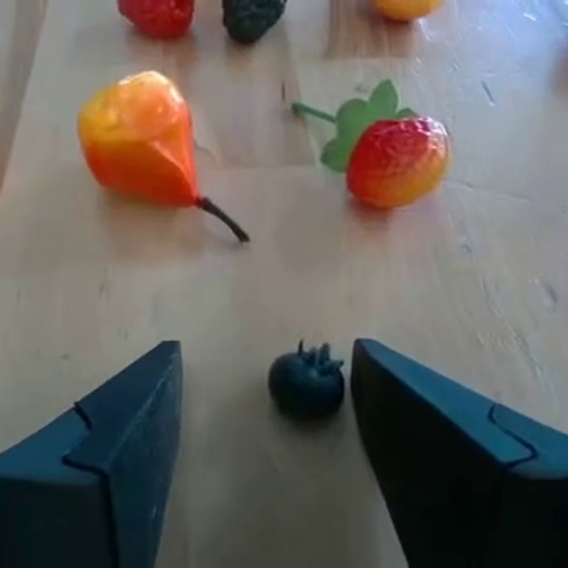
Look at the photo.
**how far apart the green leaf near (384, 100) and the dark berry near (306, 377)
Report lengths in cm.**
7.6 cm.

